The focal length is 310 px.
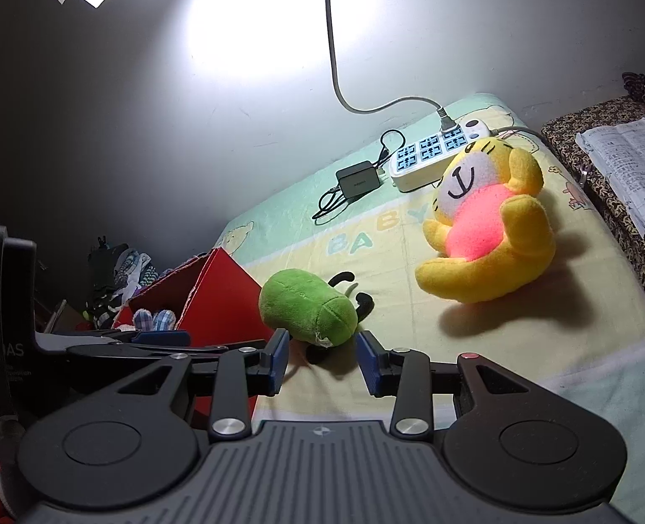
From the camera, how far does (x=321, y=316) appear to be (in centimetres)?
28.6

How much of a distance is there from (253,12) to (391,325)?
641 millimetres

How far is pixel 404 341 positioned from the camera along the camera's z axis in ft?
0.917

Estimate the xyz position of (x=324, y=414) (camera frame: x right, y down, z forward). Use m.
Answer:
(0.002, 0.144, 0.270)

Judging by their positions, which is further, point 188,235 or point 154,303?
point 188,235

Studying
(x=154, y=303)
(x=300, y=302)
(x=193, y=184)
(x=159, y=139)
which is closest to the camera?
(x=300, y=302)

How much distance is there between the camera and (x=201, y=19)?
0.490 meters

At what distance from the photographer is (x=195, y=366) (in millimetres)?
88

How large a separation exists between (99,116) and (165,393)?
99.2 centimetres

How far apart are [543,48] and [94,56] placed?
110.5 centimetres

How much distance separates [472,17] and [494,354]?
2.010 feet

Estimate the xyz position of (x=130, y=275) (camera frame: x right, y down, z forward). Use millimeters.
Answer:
(-616, 45, 869)

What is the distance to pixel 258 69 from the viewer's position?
0.575 m

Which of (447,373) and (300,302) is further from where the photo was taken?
(300,302)

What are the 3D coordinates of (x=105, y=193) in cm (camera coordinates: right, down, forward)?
(-76.0, -23.6, 88.3)

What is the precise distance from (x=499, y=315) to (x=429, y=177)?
0.247m

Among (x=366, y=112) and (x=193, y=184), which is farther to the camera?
(x=193, y=184)

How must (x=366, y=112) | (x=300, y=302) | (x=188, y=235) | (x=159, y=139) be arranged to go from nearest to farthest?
1. (x=300, y=302)
2. (x=366, y=112)
3. (x=159, y=139)
4. (x=188, y=235)

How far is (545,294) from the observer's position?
214 millimetres

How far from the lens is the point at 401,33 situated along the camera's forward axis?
18.93 inches

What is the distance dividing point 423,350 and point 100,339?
0.258 metres

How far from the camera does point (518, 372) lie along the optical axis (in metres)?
0.191

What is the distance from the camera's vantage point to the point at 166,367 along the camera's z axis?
0.262 ft
